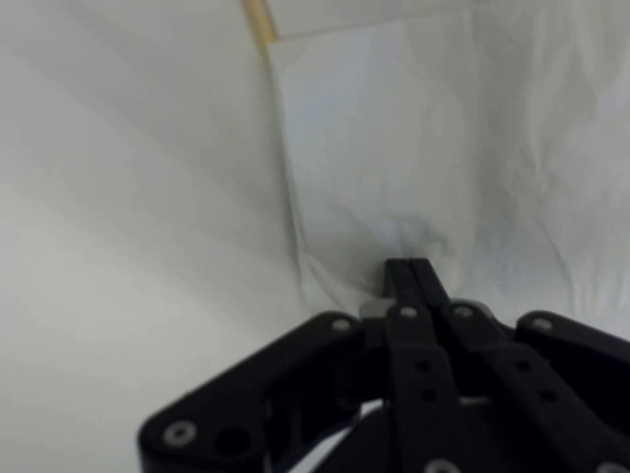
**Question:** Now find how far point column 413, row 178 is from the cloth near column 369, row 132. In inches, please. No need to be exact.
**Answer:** 1 inch

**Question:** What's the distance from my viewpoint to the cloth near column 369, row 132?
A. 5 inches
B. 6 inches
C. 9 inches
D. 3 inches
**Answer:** B

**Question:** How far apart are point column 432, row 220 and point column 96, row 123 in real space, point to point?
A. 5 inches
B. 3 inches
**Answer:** A

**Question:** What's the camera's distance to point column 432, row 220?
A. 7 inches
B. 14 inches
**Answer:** A

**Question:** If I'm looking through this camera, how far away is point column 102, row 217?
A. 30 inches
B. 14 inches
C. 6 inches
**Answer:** C

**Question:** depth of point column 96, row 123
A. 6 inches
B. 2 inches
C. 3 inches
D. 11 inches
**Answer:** A

